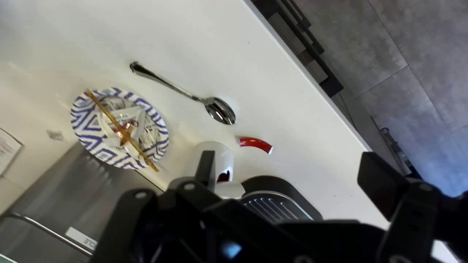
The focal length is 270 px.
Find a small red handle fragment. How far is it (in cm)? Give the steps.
Location: (246, 141)
Opposite edges: (239, 140), (272, 148)
Size in the image = sqrt((272 - 239)^2 + (148 - 140)^2) = 34 px
Real size: about 5.5 cm
Depth = focal length * real size / size in the image = 270 * 5.5 / 34 = 43.7 cm
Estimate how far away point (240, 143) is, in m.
0.429
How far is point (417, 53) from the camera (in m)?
1.131
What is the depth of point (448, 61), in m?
1.128
